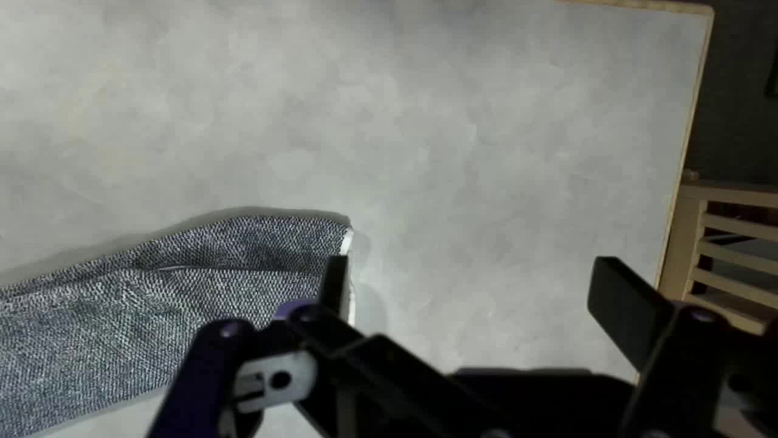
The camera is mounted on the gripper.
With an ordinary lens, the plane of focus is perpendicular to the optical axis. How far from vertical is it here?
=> 69°
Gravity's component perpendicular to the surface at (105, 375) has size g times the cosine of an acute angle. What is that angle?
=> 4°
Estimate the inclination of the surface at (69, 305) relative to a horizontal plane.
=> 25°
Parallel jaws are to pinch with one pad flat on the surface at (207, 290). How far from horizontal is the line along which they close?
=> 66°
